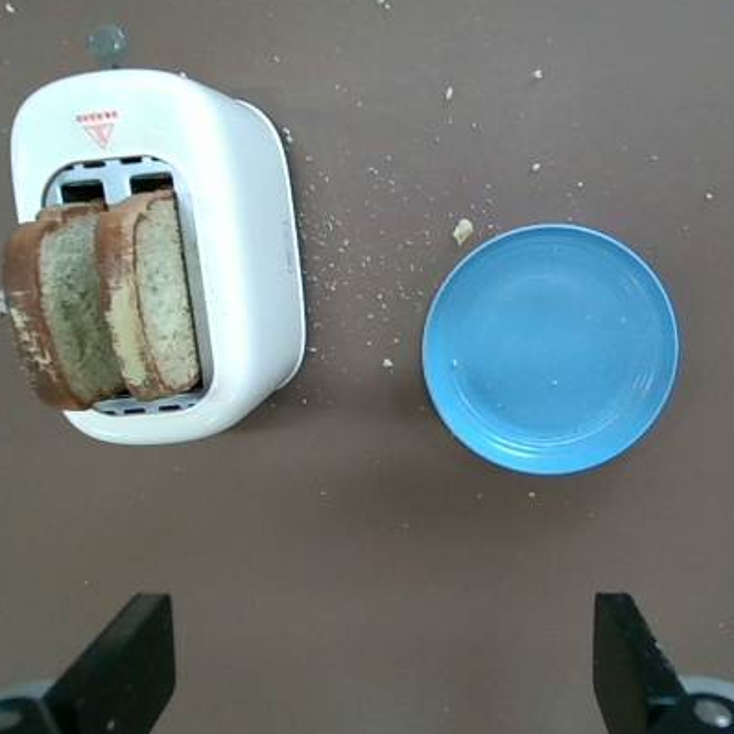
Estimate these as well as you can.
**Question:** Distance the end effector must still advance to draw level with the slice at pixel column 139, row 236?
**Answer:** Looks like 19.5 centimeters.

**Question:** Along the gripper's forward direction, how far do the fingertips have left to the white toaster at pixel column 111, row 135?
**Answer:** About 25.1 centimeters.

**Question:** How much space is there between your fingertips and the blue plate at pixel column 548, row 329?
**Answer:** 42.4 centimeters, roughly.

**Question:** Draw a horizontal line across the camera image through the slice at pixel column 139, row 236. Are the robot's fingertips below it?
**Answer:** Yes.

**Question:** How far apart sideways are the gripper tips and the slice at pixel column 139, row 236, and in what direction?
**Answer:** Approximately 13.4 centimeters to the left.

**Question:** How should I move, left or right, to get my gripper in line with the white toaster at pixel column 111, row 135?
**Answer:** Left, as far as I can tell.

